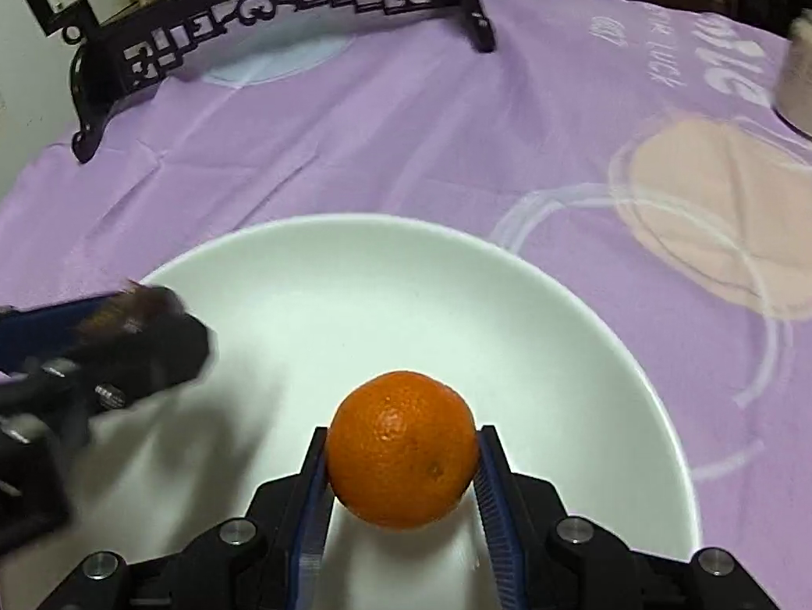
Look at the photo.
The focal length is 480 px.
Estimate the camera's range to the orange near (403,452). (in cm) Around 9.7 cm.
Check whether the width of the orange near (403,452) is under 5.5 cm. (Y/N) Y
